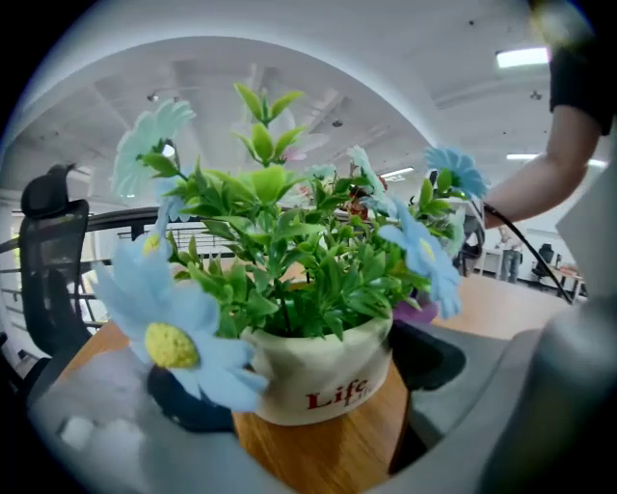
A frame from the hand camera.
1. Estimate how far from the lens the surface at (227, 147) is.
About 142.2 in from the camera.
